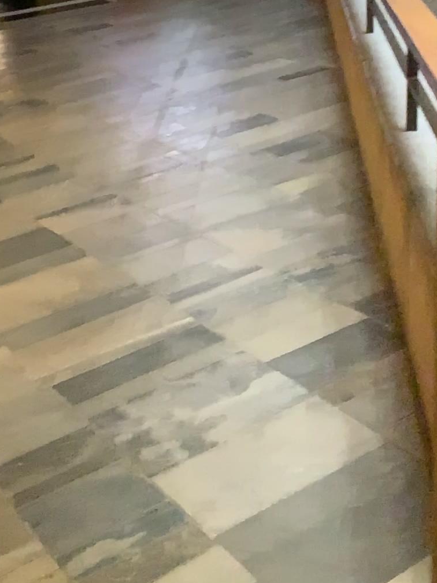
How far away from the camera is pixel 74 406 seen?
9.26 feet

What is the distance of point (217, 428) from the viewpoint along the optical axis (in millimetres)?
2686

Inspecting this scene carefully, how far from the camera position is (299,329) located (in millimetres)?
3163

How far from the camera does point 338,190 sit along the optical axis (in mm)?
4269

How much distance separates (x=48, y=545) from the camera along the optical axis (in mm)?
2290

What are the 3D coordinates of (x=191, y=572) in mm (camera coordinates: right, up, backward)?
(-65, -637, -2192)

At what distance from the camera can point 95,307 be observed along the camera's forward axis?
339 cm

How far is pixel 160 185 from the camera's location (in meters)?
4.45

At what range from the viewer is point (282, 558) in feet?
7.25

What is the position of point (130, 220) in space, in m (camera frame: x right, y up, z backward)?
(-0.39, 0.32, -4.10)

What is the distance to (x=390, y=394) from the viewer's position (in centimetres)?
279

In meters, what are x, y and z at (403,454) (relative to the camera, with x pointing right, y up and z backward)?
(0.48, -0.43, -2.53)
